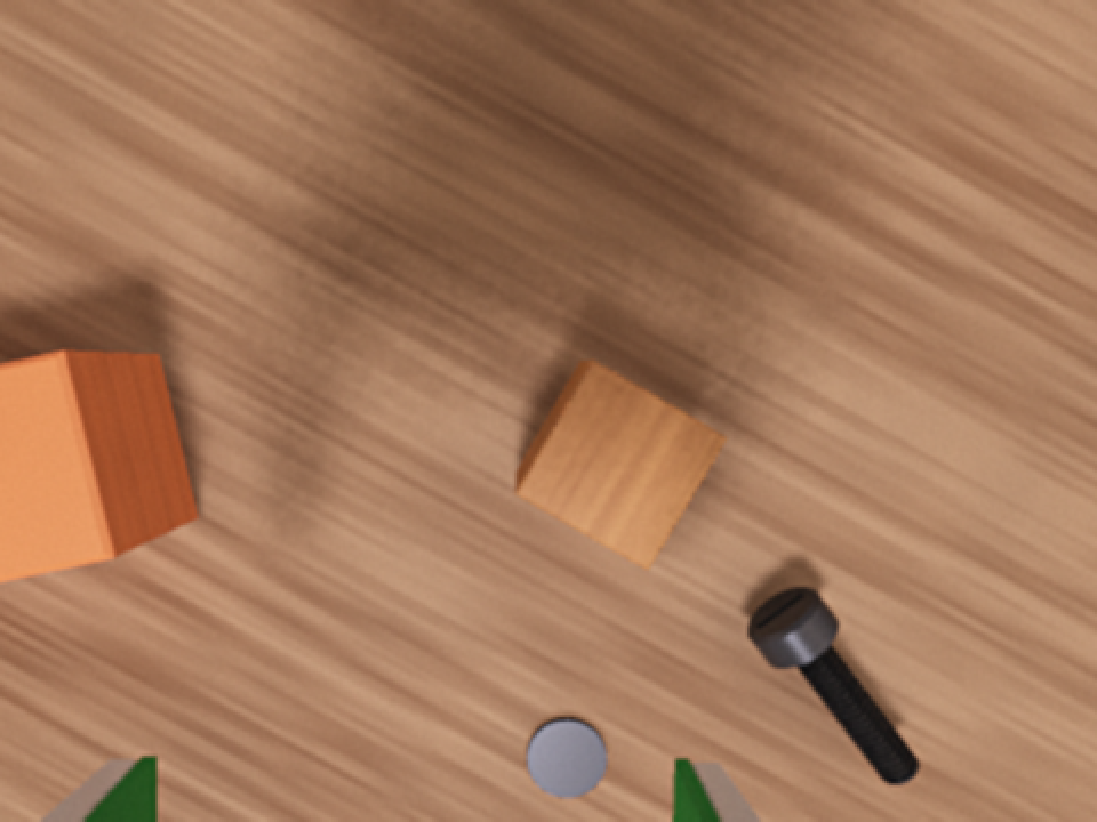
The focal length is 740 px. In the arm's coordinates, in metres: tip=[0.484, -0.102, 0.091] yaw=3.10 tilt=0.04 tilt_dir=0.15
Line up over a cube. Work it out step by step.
Cube: pixel (615, 462)
Where the gripper would land: (456, 636)
Offset right in the picture: about 0.033 m
Offset up in the picture: about 0.047 m
Picture right, in the arm's axes = (cos(yaw), sin(yaw)) = (cos(3.10), sin(3.10)) = (-0.999, 0.042)
Picture up, in the arm's axes = (-sin(yaw), cos(yaw)) = (-0.042, -0.999)
Move = offset right * picture right + offset up * picture up = 0.033 * (-0.999, 0.042) + 0.047 * (-0.042, -0.999) = (-0.035, -0.046) m
New position = tip + move = (0.484, -0.102) + (-0.035, -0.046) = (0.449, -0.148) m
Length of the move = sqrt((-0.035)^2 + (-0.046)^2) = 0.058 m
Lined up to begin with (within 0.02 m)? 0.058 >= 0.02, so no
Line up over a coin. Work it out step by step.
Coin: pixel (567, 756)
Where the gripper would land: (456, 636)
Offset right in the picture: about 0.027 m
Offset up in the picture: about -0.029 m
Picture right, in the arm's axes = (cos(yaw), sin(yaw)) = (cos(3.10), sin(3.10)) = (-0.999, 0.042)
Picture up, in the arm's axes = (-sin(yaw), cos(yaw)) = (-0.042, -0.999)
Move = offset right * picture right + offset up * picture up = 0.027 * (-0.999, 0.042) + (-0.029) * (-0.042, -0.999) = (-0.026, 0.030) m
New position = tip + move = (0.484, -0.102) + (-0.026, 0.030) = (0.458, -0.072) m
Length of the move = sqrt((-0.026)^2 + 0.030^2) = 0.040 m
Lined up to begin with (within 0.02 m)? 0.040 >= 0.02, so no
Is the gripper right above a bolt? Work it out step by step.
Bolt: pixel (805, 642)
Where the gripper would land: (456, 636)
Offset right in the picture: about 0.077 m
Offset up in the picture: about 0.006 m
Picture right, in the arm's axes = (cos(yaw), sin(yaw)) = (cos(3.10), sin(3.10)) = (-0.999, 0.042)
Picture up, in the arm's axes = (-sin(yaw), cos(yaw)) = (-0.042, -0.999)
Move = offset right * picture right + offset up * picture up = 0.077 * (-0.999, 0.042) + 0.006 * (-0.042, -0.999) = (-0.077, -0.003) m
New position = tip + move = (0.484, -0.102) + (-0.077, -0.003) = (0.407, -0.105) m
Length of the move = sqrt((-0.077)^2 + (-0.003)^2) = 0.077 m
Lined up (within 0.02 m)? 0.077 >= 0.02, so no
